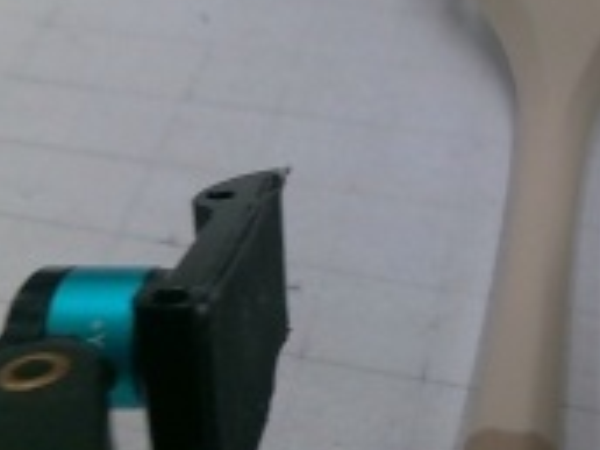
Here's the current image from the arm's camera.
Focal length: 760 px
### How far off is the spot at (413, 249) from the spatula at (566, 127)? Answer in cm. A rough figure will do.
4 cm

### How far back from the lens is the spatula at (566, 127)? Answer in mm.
161 mm

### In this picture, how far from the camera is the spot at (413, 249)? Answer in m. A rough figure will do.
0.16 m

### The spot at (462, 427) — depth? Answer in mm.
135 mm

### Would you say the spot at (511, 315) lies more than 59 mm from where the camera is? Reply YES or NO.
YES

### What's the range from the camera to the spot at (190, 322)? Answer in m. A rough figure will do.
0.07 m

